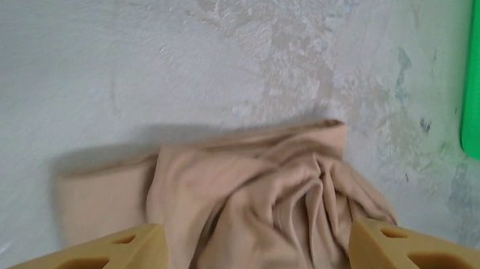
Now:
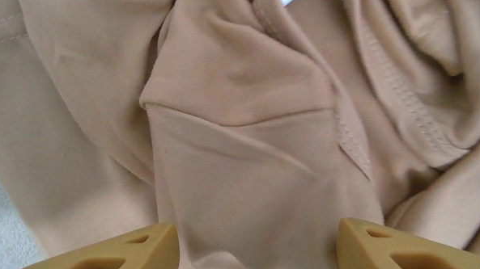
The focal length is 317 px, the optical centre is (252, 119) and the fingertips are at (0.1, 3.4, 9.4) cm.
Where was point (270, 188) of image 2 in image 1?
out of view
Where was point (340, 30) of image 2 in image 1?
[303, 223]
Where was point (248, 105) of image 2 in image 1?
out of view
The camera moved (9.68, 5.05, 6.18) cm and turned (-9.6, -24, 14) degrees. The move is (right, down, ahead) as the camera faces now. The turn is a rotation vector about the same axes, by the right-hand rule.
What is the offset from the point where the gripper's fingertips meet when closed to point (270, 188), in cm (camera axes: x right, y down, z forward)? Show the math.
Match in image 1: out of view, so can't triangulate
Estimated depth ≈ 9.7 cm
Right of the camera = (x - centre x) × depth / focal length = (270 - 252) × 9.7 / 317 = 0.6 cm
Down from the camera = (y - centre y) × depth / focal length = (188 - 119) × 9.7 / 317 = 2.1 cm
Offset = (right, down, depth) - fingertips = (0.6, 2.1, 9.7) - (0.1, 3.4, 9.4) = (0.5, -1.3, 0.3) cm
Between the fingers? maybe
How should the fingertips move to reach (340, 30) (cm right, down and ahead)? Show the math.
Match in image 1: (303, 223)
Lens distortion: small
With the camera's turn undone = (303, 223) rotated by (9.6, 24, -14) degrees = (475, 145)
Disparity in x = 475 - 340 = 135 px
Pixels from centre = 475 - 252 = 223 px
Depth = (focal length × move right - pixels from centre × move ahead) / disparity = (317 × 9.68 - 223 × 6.18) / 135 = (3068.56 - 1378.14) / 135 = 1690.42 / 135 = 12.5 cm
Right of the camera = (x - centre x) × depth / focal length = (340 - 252) × 12.5 / 317 = 3.5 cm
Down from the camera = (y - centre y) × depth / focal length = (30 - 119) × 12.5 / 317 = -3.5 cm
Offset = (right, down, depth) - fingertips = (3.5, -3.5, 12.5) - (0.1, 3.4, 9.4) = (3.4, -6.9, 3.1) cm
Between the fingers? no
